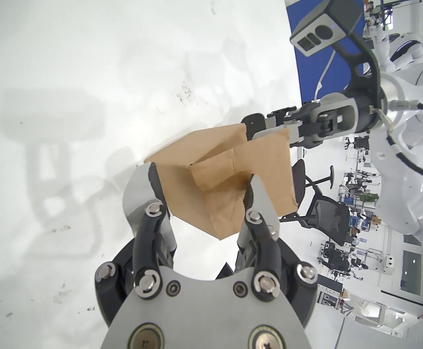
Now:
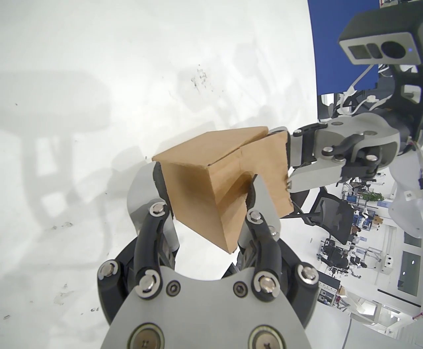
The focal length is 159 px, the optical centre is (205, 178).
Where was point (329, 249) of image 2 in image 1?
[329, 251]
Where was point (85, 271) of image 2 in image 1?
[83, 270]
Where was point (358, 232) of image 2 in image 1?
[357, 234]
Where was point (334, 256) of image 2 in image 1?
[335, 259]
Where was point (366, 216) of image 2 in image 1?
[364, 217]
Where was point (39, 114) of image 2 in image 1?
[41, 126]
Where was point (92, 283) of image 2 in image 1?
[88, 280]
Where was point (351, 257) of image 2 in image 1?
[352, 259]
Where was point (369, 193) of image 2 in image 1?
[365, 194]
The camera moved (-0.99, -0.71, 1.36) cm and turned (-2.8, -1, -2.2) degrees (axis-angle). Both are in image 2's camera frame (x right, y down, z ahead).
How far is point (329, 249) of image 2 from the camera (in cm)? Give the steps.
In image 1: (329, 251)
Lens distortion: too large to triangulate
Estimated depth ≈ 427.1 cm
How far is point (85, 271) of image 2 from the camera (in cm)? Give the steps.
In image 1: (83, 270)
Lens distortion: too large to triangulate
Estimated depth ≈ 13.0 cm
